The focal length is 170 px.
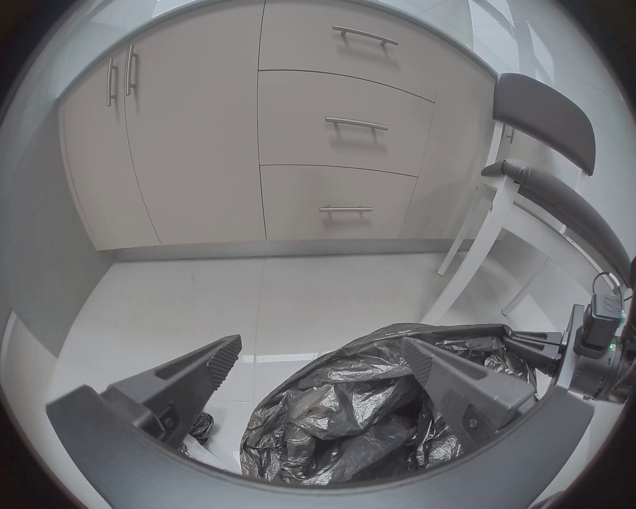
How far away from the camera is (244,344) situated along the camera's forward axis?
362 millimetres

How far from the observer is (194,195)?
38.8cm

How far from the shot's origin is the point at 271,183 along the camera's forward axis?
0.411 meters

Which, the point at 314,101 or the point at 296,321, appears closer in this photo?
the point at 314,101

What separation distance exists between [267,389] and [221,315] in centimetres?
23.2

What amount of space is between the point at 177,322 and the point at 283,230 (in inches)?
16.05

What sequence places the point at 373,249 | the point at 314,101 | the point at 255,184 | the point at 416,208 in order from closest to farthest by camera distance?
the point at 314,101, the point at 255,184, the point at 416,208, the point at 373,249

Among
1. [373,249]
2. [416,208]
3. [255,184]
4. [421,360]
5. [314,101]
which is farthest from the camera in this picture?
[373,249]

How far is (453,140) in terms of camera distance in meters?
0.375

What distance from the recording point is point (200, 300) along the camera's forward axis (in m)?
0.445

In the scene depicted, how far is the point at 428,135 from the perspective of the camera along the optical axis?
1.205 feet

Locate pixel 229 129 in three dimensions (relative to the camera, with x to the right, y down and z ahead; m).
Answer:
(-0.203, -0.287, 0.312)

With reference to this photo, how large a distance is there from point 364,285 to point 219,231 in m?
0.486

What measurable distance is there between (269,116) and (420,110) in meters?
0.383

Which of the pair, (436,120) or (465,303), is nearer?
(436,120)

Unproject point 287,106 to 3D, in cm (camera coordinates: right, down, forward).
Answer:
(-6.7, -32.7, 30.3)

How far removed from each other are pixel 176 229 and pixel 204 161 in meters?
0.238

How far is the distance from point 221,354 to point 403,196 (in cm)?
56.9

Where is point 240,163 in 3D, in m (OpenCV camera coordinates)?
(-0.189, -0.222, 0.367)

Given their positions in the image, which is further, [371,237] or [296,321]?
[371,237]

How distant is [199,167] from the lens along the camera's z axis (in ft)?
1.145

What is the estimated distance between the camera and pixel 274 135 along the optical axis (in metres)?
0.340

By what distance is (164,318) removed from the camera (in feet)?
1.217
